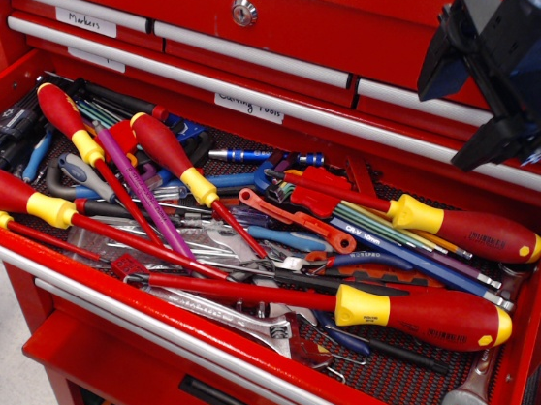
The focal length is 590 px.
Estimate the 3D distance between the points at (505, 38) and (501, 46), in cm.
0.4
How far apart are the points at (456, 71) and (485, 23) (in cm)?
4.9
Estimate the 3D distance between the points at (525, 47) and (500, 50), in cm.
1.6
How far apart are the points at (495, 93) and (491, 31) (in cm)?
3.3
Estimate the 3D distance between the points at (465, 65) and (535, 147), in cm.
6.2
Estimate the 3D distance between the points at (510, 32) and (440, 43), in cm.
5.1
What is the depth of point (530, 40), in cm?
26.6
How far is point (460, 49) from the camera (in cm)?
32.3
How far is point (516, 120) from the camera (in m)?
0.29
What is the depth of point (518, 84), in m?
0.28
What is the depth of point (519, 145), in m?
0.30
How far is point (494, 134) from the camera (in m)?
0.30
